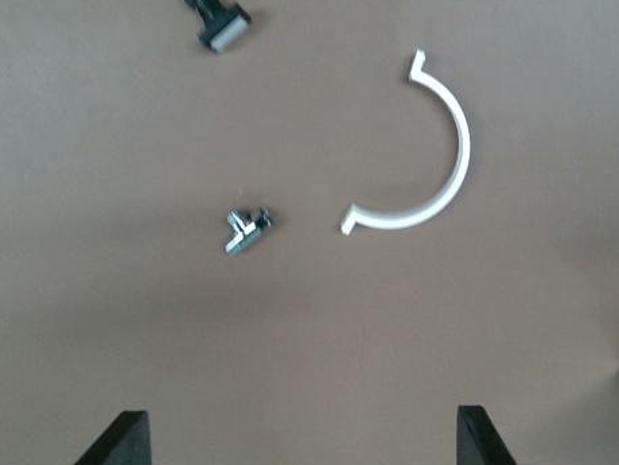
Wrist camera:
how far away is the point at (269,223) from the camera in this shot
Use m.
0.548

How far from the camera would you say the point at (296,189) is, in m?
0.551

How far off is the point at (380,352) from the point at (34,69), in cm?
47.3

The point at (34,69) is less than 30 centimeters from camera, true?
no

